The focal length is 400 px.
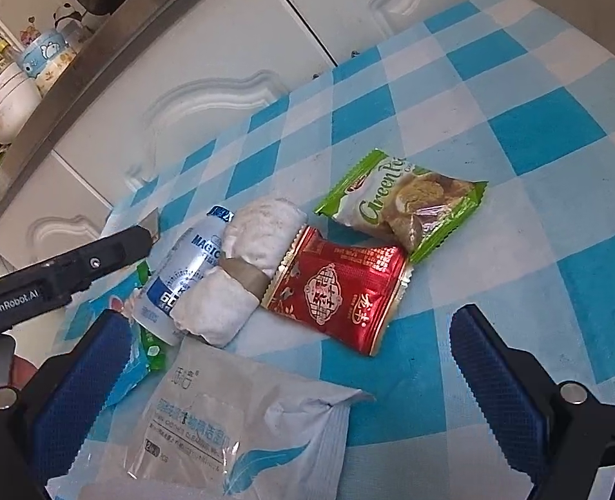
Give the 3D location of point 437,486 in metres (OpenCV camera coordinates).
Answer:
(0.046, 0.085, 0.117)

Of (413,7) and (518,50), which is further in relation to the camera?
(413,7)

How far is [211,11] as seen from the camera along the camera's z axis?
369 mm

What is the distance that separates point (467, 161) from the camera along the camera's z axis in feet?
0.671

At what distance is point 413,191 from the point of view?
0.186m

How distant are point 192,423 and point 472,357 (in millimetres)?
143

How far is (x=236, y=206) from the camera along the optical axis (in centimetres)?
33.1

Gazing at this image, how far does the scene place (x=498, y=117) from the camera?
8.24 inches

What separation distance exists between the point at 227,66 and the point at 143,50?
0.107 m

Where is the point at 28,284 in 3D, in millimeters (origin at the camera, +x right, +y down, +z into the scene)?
(-123, 19, 145)

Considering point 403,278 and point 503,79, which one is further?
point 503,79

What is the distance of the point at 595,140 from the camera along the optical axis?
0.156 meters

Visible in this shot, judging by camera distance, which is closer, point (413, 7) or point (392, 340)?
point (392, 340)

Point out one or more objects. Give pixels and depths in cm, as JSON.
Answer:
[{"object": "red wrapper", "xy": [337, 290], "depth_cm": 18.3}, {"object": "white pouch", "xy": [240, 451], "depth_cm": 15.0}]

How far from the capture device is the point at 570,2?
325 mm

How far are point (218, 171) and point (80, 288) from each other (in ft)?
0.830

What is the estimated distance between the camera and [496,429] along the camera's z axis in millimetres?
82
